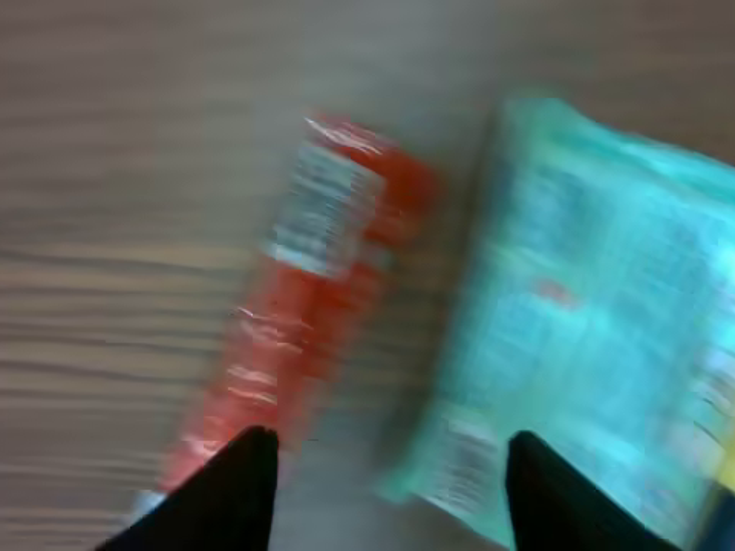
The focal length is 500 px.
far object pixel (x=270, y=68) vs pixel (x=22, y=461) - Pixel (x=22, y=461).
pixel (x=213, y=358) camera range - 15.8 cm.
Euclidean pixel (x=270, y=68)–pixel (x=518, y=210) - 7.9 cm.
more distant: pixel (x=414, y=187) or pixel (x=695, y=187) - Pixel (x=414, y=187).
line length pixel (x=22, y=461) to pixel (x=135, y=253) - 8.0 cm.
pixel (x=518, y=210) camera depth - 12.7 cm.
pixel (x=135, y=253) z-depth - 15.1 cm.
